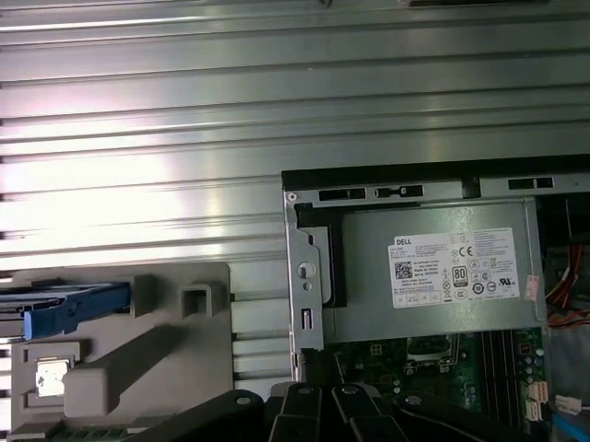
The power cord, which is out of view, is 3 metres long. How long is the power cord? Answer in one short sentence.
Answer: The power cord is 3 metres long.
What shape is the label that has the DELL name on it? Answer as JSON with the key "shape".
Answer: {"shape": "rectangle"}
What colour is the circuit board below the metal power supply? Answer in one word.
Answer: Green
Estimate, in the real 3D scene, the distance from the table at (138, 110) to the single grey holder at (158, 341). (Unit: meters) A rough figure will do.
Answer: It comes to 0.24 metres.
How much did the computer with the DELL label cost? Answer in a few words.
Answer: Can't tell from the photo.
